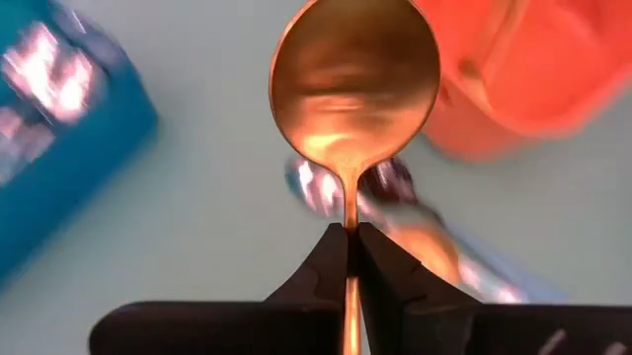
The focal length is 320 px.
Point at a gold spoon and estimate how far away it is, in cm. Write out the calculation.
Position in the image: (354, 72)
Edges: (275, 54), (410, 138)
Span in pixels = √((410 − 275)² + (138 − 54)²) = 159 px
Actual span ≈ 5.3 cm
Depth = focal length × actual span / span in pixels = 320 × 5.3 / 159 = 10.7 cm
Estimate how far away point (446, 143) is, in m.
0.217
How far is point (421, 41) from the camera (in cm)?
10.4
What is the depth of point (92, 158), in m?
0.194
